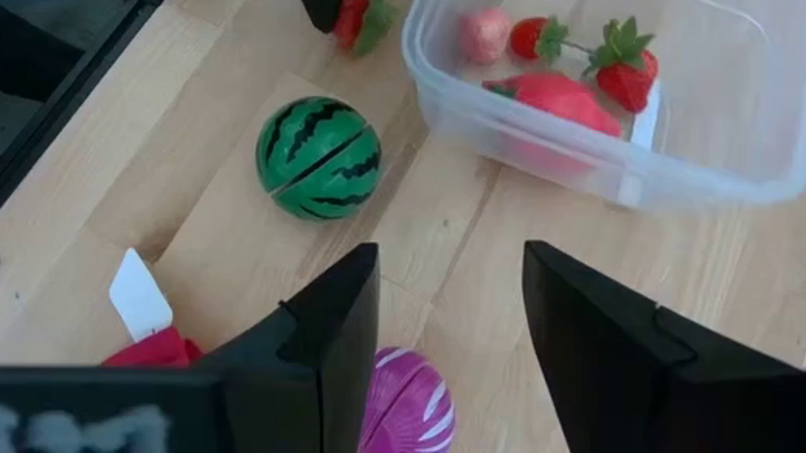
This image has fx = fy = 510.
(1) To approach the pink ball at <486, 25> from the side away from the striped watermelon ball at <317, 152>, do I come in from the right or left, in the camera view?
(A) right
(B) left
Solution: A
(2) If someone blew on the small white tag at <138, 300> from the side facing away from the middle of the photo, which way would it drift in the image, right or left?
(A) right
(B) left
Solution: A
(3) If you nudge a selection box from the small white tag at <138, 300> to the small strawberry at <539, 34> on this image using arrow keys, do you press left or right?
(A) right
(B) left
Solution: A
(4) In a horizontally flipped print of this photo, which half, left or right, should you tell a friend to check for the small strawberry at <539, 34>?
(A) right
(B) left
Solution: B
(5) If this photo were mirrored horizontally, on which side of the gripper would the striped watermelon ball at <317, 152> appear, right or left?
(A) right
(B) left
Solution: A
